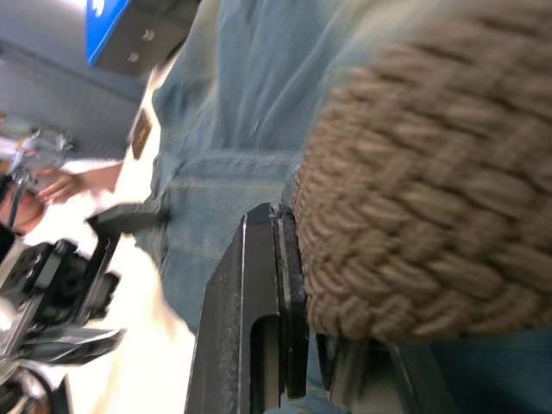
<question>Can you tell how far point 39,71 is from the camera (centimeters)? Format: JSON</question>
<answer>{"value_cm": 81.3}</answer>
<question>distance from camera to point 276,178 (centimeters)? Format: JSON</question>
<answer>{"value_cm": 15.6}</answer>
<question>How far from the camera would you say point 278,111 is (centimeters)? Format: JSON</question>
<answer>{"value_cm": 18.2}</answer>
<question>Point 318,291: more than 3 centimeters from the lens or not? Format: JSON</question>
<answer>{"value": true}</answer>
